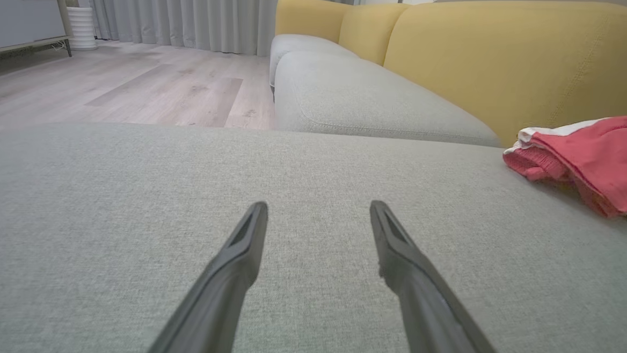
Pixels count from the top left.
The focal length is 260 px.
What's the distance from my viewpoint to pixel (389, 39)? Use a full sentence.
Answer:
Seen from the camera, pixel (389, 39) lies at a depth of 153.0 centimetres.
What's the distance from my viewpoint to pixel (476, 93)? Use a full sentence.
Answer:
Seen from the camera, pixel (476, 93) lies at a depth of 83.8 centimetres.
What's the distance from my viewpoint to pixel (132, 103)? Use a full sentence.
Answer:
Seen from the camera, pixel (132, 103) lies at a depth of 142.5 centimetres.
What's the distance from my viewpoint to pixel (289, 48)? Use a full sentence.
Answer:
Seen from the camera, pixel (289, 48) lies at a depth of 158.9 centimetres.
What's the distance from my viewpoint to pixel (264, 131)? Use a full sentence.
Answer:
Seen from the camera, pixel (264, 131) lies at a depth of 39.4 centimetres.
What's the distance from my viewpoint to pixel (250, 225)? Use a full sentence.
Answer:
Seen from the camera, pixel (250, 225) lies at a depth of 8.9 centimetres.
